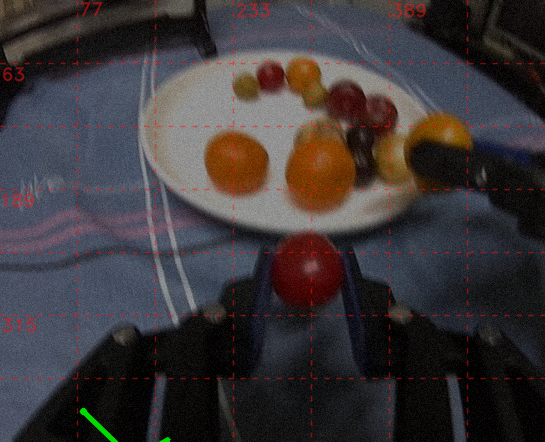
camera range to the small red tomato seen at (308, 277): 106 millimeters
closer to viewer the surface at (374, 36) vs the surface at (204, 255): the surface at (204, 255)
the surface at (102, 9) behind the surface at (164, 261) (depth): 112 millimeters
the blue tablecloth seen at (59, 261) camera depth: 175 millimeters
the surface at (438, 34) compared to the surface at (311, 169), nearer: the surface at (311, 169)
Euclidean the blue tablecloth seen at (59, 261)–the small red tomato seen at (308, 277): 179 millimeters
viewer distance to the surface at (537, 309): 154 millimeters
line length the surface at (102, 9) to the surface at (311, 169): 386 millimeters
